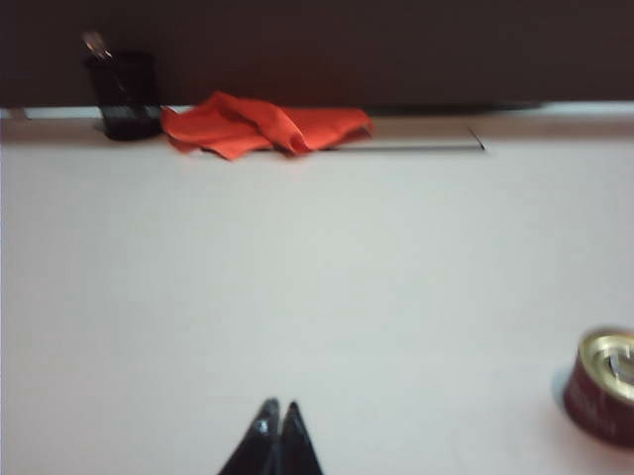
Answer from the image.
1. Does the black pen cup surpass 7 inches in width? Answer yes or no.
No
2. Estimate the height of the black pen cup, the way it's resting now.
I'd say 4 inches.
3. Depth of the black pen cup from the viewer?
24 inches or so.
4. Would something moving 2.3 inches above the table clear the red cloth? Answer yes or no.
Yes
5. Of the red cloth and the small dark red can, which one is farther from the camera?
The red cloth is further.
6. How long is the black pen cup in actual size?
About 5 inches.
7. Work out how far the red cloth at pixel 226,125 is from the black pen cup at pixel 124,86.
It's about 5 inches.
